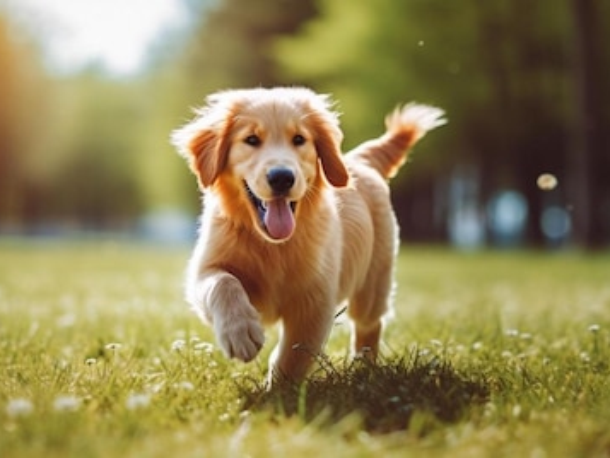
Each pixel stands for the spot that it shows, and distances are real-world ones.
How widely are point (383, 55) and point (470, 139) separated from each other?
338cm

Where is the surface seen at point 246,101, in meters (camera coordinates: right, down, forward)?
(-0.26, -0.57, 4.53)

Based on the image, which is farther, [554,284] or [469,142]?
[469,142]

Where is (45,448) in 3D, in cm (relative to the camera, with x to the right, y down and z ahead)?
(-75, 63, 289)

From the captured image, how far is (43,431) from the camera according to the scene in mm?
3022

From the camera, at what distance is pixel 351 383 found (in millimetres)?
4041

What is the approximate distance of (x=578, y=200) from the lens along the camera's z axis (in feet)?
68.1

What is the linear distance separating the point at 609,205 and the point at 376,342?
113 ft

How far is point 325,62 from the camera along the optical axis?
88.5 ft

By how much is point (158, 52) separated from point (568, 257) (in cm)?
2992

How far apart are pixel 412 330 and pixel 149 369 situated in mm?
2250

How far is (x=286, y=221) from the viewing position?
4.23 metres

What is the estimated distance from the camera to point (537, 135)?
27319 mm

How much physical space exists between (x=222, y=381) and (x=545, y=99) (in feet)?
75.2

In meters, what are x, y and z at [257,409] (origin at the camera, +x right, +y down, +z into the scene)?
(-0.18, 0.68, 3.78)

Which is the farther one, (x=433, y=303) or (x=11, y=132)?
(x=11, y=132)

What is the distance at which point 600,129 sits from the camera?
68.7 feet

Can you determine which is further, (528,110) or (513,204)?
(513,204)

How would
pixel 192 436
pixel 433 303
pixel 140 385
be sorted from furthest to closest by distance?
1. pixel 433 303
2. pixel 140 385
3. pixel 192 436

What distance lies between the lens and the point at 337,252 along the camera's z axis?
4.75m

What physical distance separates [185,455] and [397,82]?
22.9 meters

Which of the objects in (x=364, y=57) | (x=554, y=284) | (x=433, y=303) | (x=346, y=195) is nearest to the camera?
(x=346, y=195)

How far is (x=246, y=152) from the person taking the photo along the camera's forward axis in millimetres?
4370
